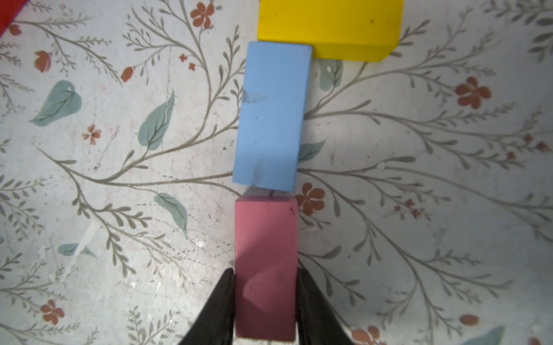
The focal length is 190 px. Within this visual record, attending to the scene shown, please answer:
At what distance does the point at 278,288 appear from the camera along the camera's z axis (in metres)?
0.087

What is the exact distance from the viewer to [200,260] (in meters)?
0.106

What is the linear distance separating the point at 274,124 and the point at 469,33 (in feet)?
0.335

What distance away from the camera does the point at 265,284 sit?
88 millimetres

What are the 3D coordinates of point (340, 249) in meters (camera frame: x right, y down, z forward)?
(0.037, 0.039, 0.100)

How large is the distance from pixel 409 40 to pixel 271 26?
68mm

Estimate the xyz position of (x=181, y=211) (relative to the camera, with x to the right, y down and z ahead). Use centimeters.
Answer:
(-4.8, 2.2, 10.7)

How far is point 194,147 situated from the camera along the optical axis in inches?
4.14

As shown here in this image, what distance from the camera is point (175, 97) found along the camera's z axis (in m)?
0.105

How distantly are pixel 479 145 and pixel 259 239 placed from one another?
0.113m

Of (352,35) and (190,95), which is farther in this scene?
(190,95)

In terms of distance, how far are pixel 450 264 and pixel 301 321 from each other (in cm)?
7.8

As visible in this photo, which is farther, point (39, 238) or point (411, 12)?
point (39, 238)

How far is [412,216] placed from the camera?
9.6 cm

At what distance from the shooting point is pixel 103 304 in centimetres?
11.2

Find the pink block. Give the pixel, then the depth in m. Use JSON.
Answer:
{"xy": [265, 266], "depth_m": 0.087}

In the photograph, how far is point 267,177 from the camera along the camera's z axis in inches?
3.43
